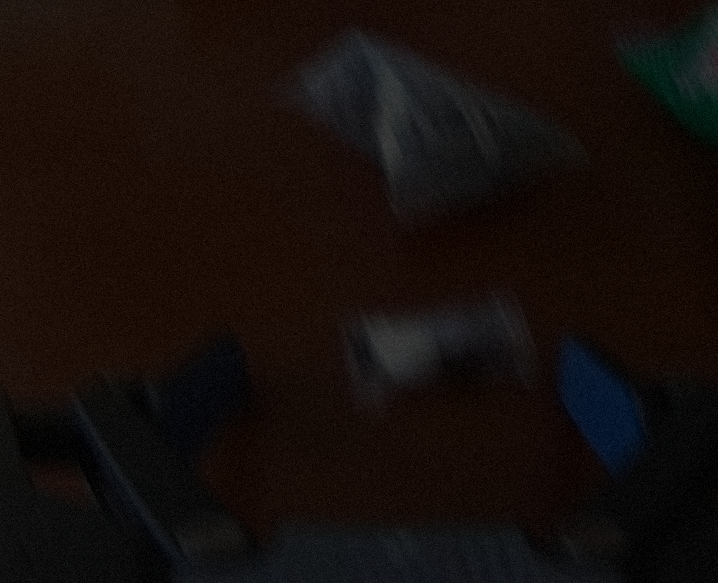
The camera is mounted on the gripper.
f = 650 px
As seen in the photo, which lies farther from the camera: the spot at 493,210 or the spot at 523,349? The spot at 493,210
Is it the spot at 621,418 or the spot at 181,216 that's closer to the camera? The spot at 621,418
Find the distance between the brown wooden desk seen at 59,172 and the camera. 0.239 meters
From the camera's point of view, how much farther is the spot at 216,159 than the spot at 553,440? 0.085 meters
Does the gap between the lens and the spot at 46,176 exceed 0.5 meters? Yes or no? No
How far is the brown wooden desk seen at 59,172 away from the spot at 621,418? 0.225 meters
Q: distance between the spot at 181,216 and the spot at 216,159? 0.034 meters
